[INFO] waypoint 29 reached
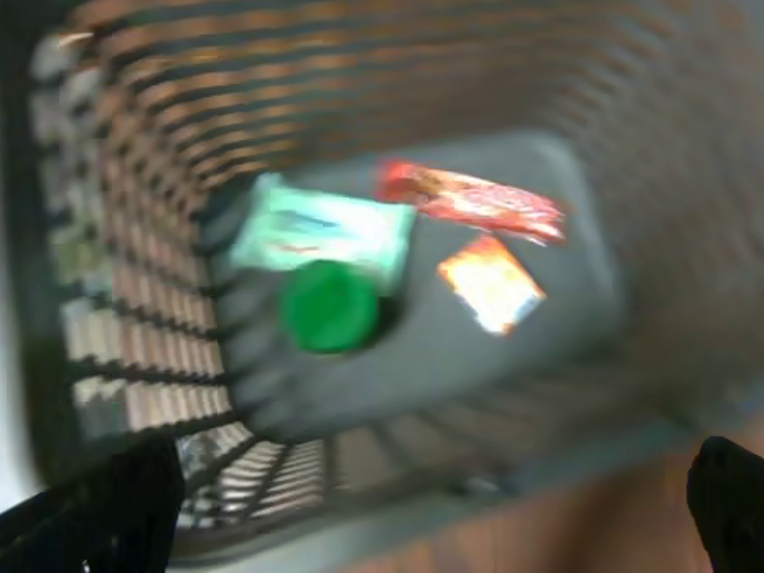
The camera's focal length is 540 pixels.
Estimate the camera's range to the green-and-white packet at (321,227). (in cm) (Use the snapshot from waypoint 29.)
44.5cm
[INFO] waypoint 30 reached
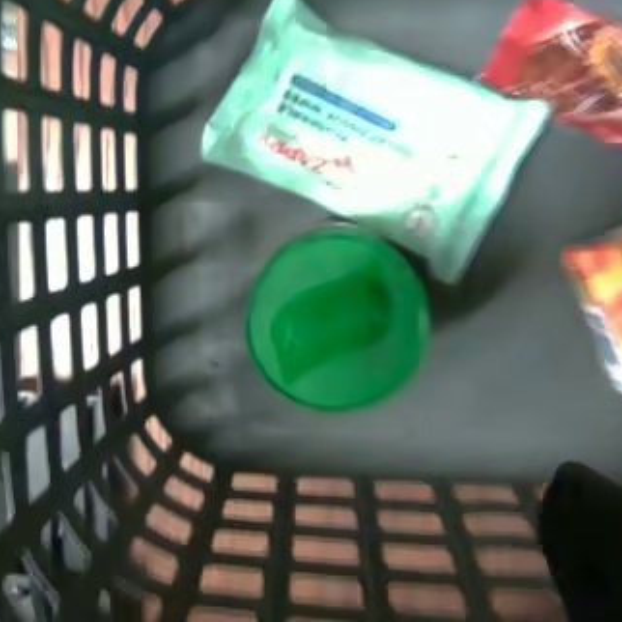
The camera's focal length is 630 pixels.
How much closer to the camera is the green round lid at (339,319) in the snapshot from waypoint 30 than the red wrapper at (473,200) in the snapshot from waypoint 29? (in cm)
26.9cm
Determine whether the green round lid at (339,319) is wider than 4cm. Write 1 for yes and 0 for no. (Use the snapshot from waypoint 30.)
1
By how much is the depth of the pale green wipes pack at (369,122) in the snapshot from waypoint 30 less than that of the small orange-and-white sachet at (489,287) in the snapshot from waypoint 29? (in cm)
20.0cm
